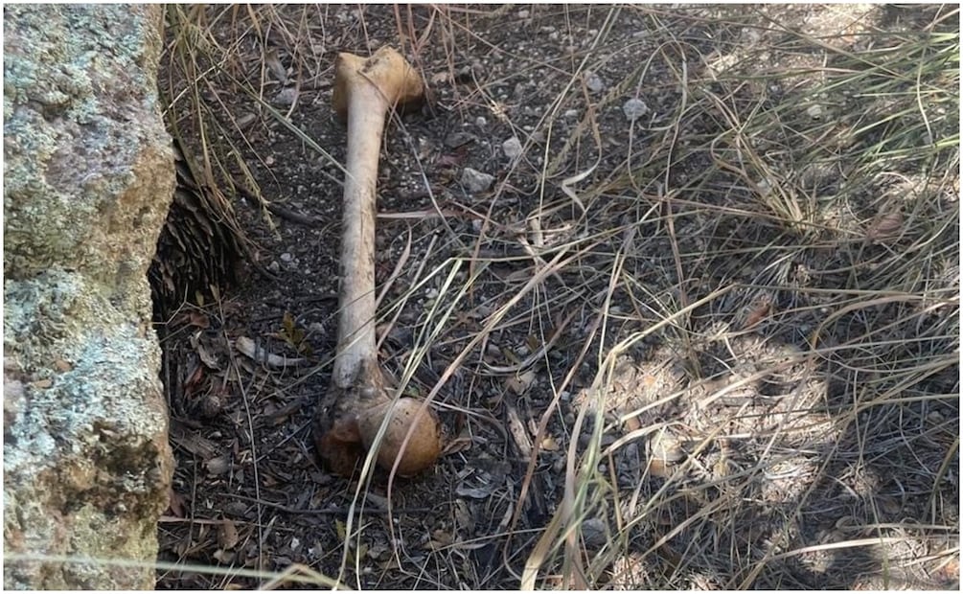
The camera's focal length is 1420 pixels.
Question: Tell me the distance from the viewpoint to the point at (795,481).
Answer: Approx. 900 mm

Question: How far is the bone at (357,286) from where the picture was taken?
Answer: Approx. 980 mm

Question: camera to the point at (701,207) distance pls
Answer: Approx. 1023 mm

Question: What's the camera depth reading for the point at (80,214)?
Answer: Approx. 768 mm

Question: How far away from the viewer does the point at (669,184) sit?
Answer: Approx. 1047 mm

